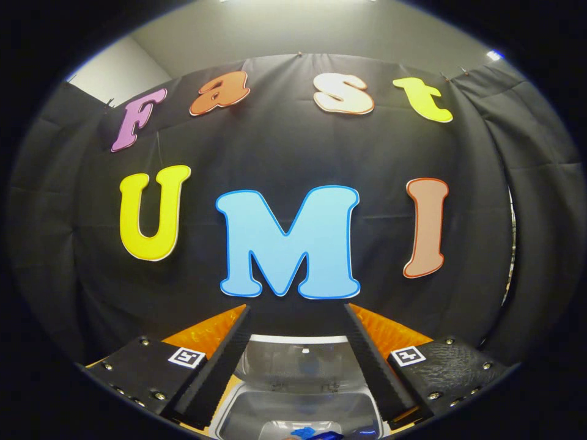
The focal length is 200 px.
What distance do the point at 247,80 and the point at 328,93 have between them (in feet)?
0.901

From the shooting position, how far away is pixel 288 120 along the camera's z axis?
45.9 cm

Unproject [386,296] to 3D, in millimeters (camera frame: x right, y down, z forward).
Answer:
(244, 225, 436)

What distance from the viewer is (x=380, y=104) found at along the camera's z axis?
452 millimetres

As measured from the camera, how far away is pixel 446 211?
431 millimetres

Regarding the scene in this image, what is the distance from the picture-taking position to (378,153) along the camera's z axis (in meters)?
0.441

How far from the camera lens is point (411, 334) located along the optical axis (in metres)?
0.079

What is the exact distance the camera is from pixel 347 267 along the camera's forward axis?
42.1 centimetres

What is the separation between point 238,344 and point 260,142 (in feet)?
1.575

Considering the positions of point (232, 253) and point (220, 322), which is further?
point (232, 253)

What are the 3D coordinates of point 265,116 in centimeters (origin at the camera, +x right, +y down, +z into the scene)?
(-7.9, -32.2, 46.3)

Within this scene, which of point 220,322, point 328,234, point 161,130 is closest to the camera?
point 220,322

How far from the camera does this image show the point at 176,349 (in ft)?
0.201

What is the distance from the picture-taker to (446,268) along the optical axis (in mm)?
433

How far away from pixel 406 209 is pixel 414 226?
0.055 metres

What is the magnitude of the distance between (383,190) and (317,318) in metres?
0.398

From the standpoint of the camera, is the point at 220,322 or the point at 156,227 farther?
the point at 156,227

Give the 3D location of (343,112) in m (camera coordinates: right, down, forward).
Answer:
(0.137, -0.339, 0.454)

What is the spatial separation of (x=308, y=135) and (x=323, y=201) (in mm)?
199

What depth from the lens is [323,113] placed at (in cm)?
45.7

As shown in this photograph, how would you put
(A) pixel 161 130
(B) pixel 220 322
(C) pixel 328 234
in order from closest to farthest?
1. (B) pixel 220 322
2. (C) pixel 328 234
3. (A) pixel 161 130

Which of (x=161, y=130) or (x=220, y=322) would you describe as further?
(x=161, y=130)

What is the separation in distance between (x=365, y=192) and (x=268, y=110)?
364 mm
